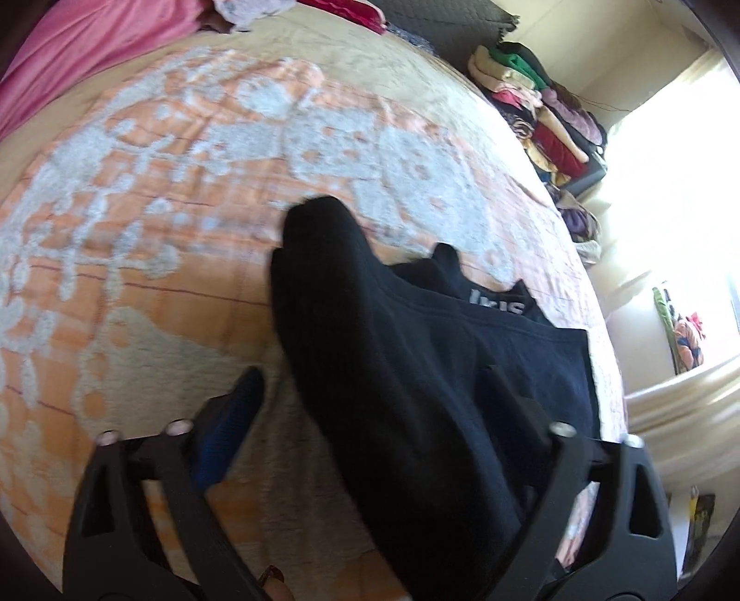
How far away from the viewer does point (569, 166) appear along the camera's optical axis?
132.0cm

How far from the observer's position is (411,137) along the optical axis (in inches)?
13.85

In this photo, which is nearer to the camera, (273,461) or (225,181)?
(273,461)

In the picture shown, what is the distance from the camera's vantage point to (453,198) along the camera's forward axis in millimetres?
326

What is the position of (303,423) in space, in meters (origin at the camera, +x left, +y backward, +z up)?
(0.034, -0.135, -0.067)

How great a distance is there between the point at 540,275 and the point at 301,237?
0.39 m

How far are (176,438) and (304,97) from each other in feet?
1.12

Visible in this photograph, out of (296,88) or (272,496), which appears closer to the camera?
(272,496)

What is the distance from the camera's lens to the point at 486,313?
8.69 inches

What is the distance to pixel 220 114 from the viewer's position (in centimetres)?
19.8

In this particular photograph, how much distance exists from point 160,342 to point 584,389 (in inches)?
16.44

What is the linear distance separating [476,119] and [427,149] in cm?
49.8

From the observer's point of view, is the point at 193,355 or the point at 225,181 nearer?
the point at 193,355

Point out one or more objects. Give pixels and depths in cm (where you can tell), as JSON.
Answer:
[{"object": "black garment", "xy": [416, 379]}, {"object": "bed", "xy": [139, 296], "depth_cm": 11.3}]

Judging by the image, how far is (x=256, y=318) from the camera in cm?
14.6

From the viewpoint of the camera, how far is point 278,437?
4.94 inches

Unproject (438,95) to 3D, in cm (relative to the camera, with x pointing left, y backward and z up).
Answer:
(-18.0, -59.8, 52.0)

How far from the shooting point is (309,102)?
0.27 metres
